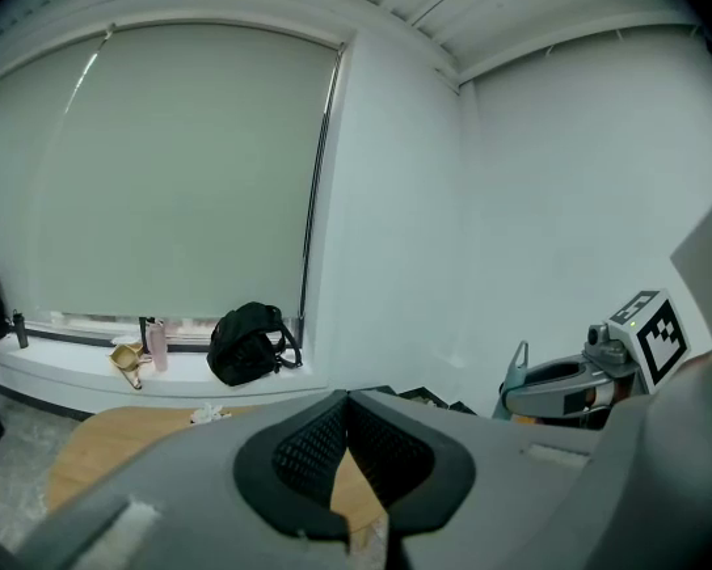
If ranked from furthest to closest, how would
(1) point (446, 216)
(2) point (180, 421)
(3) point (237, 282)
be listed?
(1) point (446, 216) → (3) point (237, 282) → (2) point (180, 421)

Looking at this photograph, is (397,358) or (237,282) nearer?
(237,282)

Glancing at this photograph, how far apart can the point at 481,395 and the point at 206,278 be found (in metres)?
1.863

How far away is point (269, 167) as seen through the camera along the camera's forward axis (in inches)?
36.63

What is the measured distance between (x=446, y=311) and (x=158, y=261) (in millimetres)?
1820

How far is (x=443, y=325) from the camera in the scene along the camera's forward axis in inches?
56.05

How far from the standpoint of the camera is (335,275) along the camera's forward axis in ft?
3.132

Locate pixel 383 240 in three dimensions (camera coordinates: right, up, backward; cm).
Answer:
(14.9, 24.1, -106.0)

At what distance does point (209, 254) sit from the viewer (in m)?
0.853

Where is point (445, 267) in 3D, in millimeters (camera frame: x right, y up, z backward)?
(623, 122, -1335)

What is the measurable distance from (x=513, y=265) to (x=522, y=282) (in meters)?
0.122

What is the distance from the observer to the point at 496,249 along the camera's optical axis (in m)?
1.181

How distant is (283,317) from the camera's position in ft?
3.602

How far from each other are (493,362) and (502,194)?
1121 millimetres

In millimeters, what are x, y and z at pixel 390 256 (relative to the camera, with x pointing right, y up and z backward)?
(190, 161, -1095)

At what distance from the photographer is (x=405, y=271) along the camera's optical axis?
1.163 m

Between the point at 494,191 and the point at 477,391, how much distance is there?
1.393 meters

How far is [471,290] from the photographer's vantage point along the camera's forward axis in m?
1.329

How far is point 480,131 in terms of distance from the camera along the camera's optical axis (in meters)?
1.202

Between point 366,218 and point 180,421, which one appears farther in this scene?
point 366,218

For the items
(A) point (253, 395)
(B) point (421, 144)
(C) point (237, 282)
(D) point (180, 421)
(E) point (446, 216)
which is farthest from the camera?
(E) point (446, 216)

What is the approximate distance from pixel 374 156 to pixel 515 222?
962 mm

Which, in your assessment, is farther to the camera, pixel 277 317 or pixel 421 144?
pixel 421 144
